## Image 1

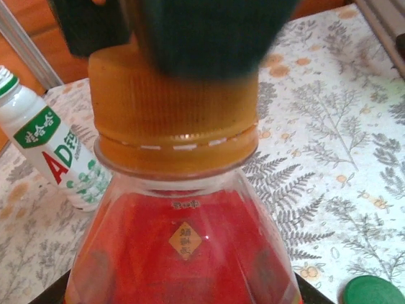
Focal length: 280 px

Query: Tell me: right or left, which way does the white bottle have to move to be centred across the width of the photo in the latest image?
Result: right
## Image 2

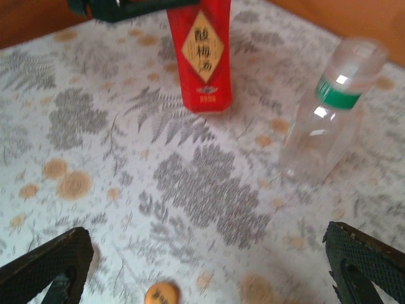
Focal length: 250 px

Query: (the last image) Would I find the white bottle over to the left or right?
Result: right
